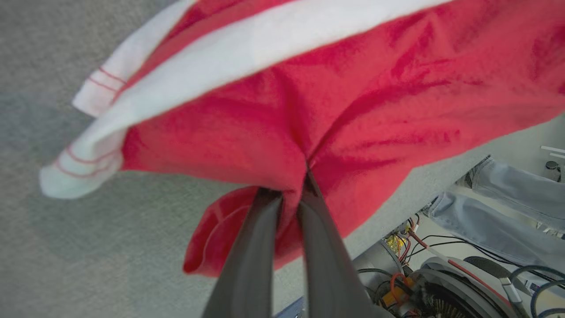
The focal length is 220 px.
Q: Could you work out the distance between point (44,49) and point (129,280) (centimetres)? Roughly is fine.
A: Best guess: 12 cm.
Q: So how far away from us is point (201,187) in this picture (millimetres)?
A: Estimated at 120 mm.
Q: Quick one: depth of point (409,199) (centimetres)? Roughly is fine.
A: It's about 23 cm away.
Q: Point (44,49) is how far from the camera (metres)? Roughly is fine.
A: It's about 0.08 m away.
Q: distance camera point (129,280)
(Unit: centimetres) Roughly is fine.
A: Maybe 12 cm.
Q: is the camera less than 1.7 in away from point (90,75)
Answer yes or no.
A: no
